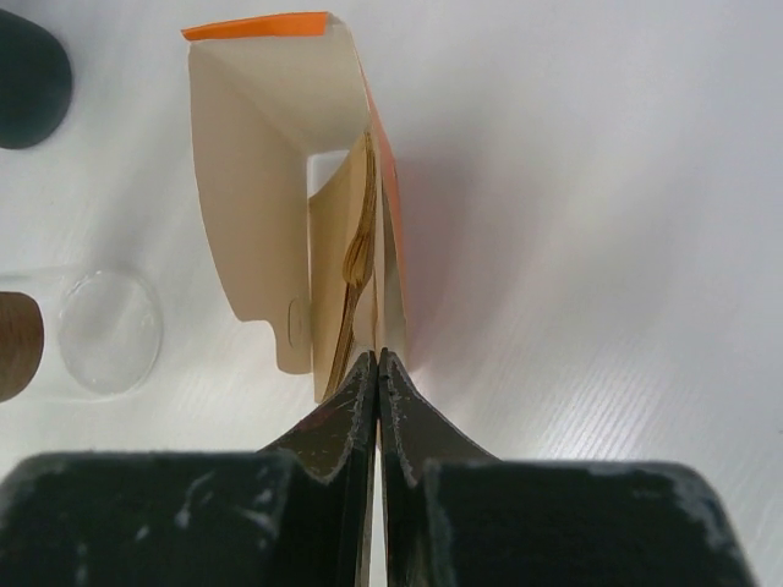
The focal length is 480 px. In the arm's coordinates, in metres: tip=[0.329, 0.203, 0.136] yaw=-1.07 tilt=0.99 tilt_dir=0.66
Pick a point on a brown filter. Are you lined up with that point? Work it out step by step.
Brown filter: pixel (20, 312)
Going straight down, the gripper lands at: (433, 355)
Error right in the image ≈ -0.187 m
Error up in the image ≈ 0.020 m
Image right, in the arm's axes = (cos(yaw), sin(yaw)) = (cos(-1.07), sin(-1.07)) = (0.480, -0.877)
Image up, in the arm's axes = (-sin(yaw), cos(yaw)) = (0.877, 0.480)
Move = error right * image right + error up * image up = -0.187 * (0.480, -0.877) + 0.020 * (0.877, 0.480) = (-0.072, 0.174) m
Target = tip + move = (0.329, 0.203) + (-0.072, 0.174) = (0.257, 0.377) m
Distance to move = sqrt((-0.072)^2 + 0.174^2) = 0.188 m
Lined up (within 0.02 m)? 0.188 >= 0.02, so no
